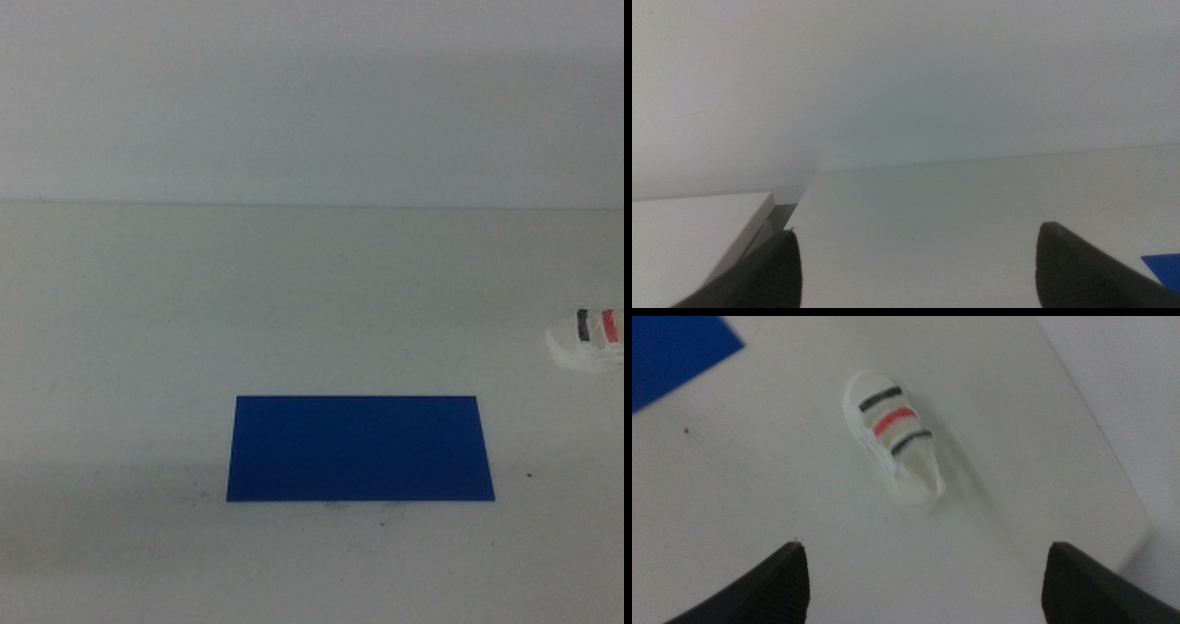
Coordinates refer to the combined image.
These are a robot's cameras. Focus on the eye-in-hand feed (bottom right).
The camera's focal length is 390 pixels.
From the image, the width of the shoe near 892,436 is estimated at 49 mm.
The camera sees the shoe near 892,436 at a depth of 308 mm.
